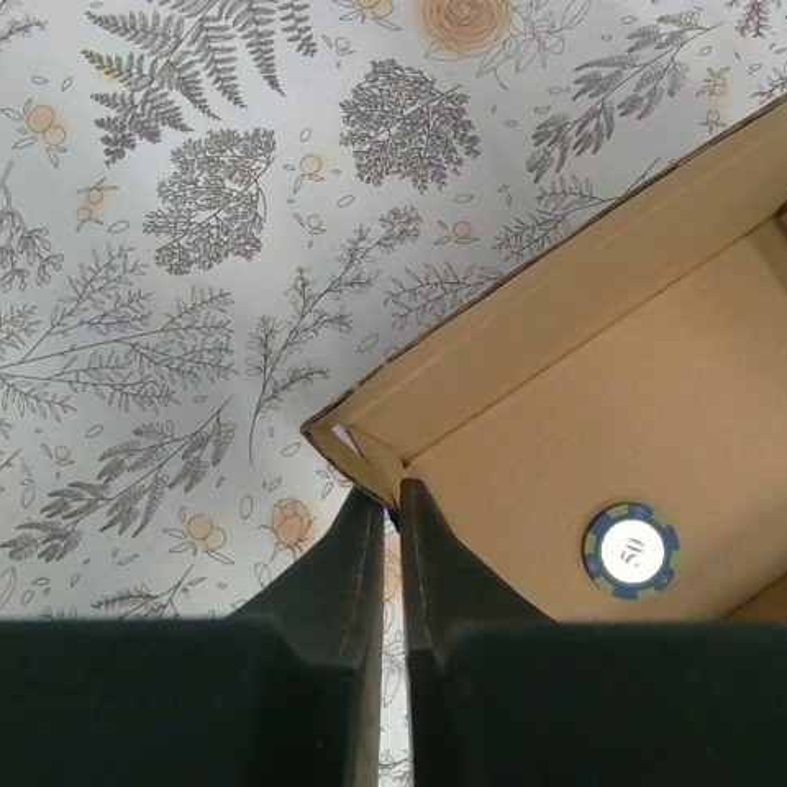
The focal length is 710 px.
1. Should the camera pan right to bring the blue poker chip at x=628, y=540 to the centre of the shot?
Yes.
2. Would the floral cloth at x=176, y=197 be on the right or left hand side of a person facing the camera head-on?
Right.
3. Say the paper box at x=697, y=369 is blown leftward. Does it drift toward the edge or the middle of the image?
The middle.
